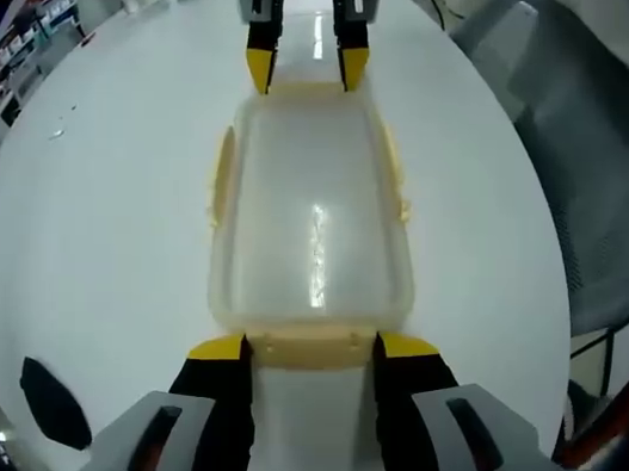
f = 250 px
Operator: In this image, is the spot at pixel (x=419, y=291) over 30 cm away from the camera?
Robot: No.
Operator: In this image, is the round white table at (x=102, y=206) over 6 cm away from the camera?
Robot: Yes.
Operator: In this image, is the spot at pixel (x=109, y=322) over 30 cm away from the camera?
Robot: No.
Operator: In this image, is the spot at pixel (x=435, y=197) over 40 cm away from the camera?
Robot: No.
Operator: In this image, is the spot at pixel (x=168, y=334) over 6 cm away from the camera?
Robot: Yes.
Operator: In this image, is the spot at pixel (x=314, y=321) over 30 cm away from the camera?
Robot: No.
